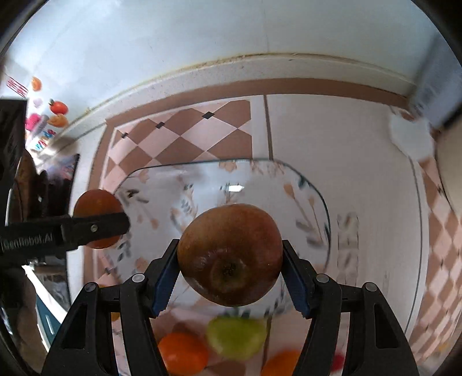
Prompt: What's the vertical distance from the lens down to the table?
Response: 19 centimeters

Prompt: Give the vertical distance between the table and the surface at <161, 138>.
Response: 0 centimeters

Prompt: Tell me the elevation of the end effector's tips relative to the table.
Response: 6 centimeters

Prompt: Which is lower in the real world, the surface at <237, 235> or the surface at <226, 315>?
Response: the surface at <226, 315>

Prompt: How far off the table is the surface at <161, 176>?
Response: 2 centimeters

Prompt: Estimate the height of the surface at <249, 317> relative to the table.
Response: 3 centimeters

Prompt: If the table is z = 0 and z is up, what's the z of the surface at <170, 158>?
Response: 0 centimeters

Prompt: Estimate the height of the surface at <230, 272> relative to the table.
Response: 11 centimeters

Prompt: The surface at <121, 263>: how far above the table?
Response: 2 centimeters

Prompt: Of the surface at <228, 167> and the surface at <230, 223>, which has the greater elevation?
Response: the surface at <230, 223>

